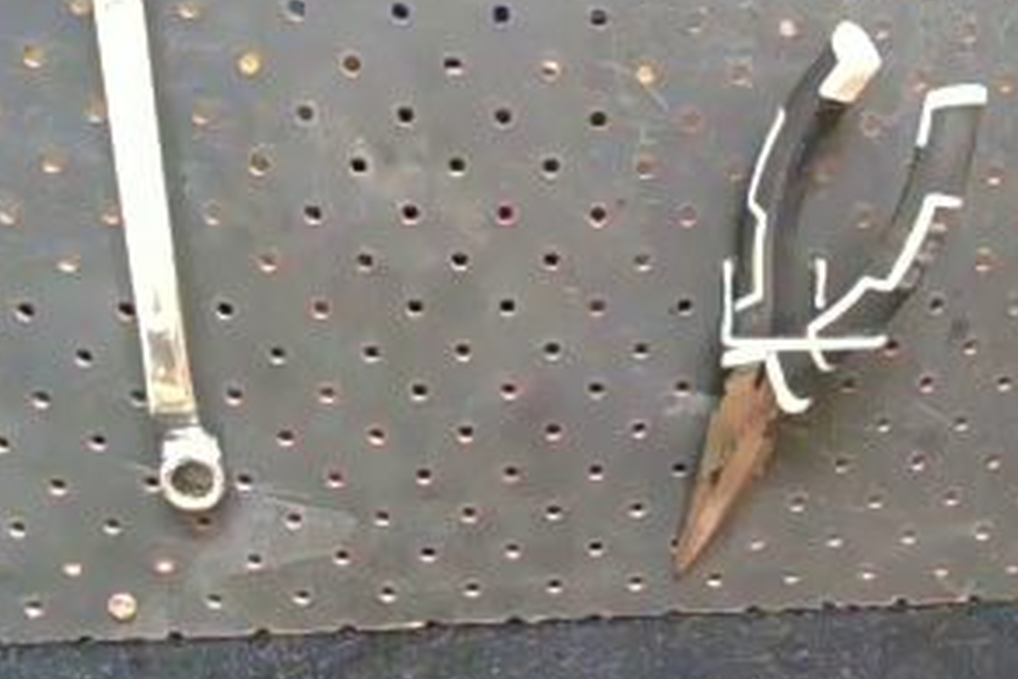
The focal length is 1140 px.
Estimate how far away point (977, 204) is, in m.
0.335
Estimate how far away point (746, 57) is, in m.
0.310
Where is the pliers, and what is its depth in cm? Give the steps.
Position in the image: (809, 309)
Opposite edges: (723, 279), (868, 349)
Size in pixels = √((868 - 723)² + (349 - 279)²) = 161 px
Real size ≈ 4.8 cm
Depth = focal length · real size / size in pixels = 1140 · 4.8 / 161 = 34.0 cm
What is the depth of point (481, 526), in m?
0.350
